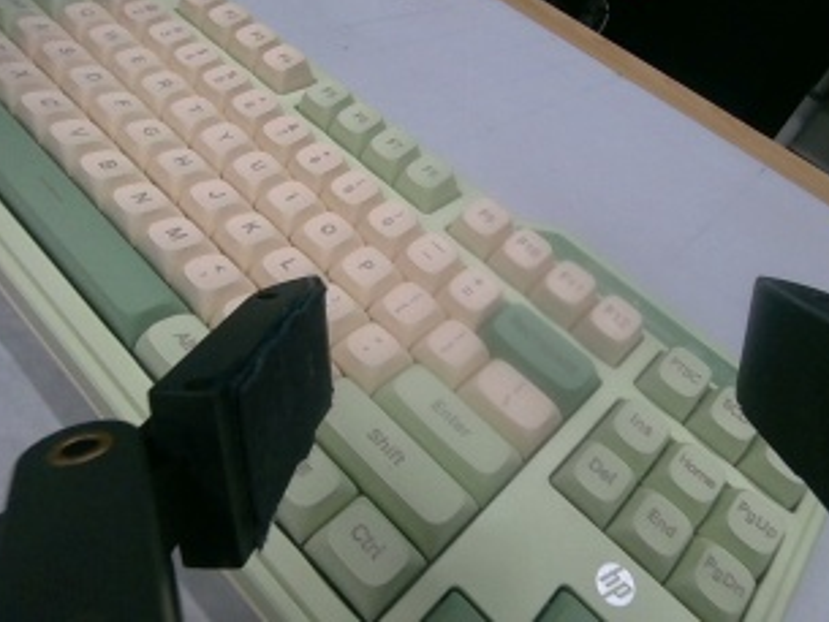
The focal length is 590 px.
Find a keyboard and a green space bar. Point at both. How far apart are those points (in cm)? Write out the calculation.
Keyboard: pixel (542, 479), depth ≈ 15.9 cm
Green space bar: pixel (126, 291), depth ≈ 15.8 cm
Offset across the image ≈ 12.3 cm
Depth offset = 15.9 - 15.8 = 0.1 cm
Straight-line distance = √(offset across the image² + depth offset²) = √(12.3² + 0.1²) = 12.3 cm
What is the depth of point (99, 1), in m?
0.246
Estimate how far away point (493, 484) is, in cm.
15.1
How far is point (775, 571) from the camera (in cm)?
15.7
